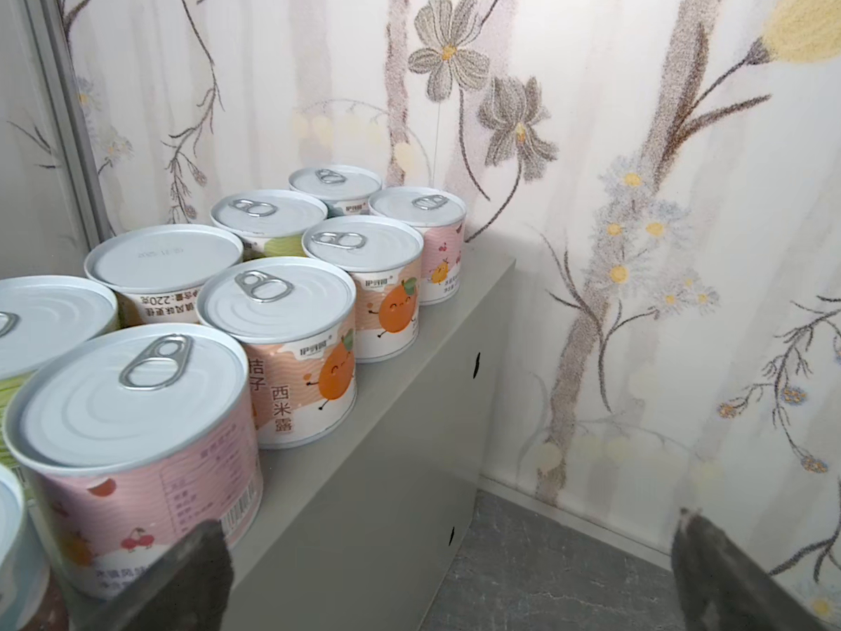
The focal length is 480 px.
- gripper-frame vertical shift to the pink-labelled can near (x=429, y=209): down 33 millimeters
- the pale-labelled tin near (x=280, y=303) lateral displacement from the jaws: left 81 millimeters
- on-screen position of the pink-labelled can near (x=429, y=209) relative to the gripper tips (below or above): above
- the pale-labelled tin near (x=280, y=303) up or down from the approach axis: down
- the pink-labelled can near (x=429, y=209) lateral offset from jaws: left 11 millimeters
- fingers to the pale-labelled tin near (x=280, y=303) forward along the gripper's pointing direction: 143 millimeters
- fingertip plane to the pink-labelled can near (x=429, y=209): 282 millimeters
